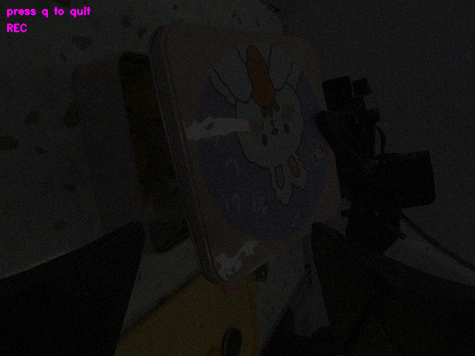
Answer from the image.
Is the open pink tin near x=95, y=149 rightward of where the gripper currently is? No.
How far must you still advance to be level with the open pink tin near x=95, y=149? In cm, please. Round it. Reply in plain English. Something like 11 centimetres.
